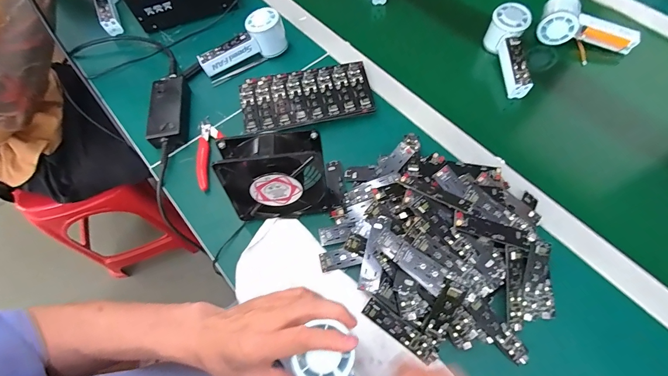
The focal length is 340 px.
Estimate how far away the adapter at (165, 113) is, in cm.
52.5
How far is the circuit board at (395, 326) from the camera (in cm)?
37.7
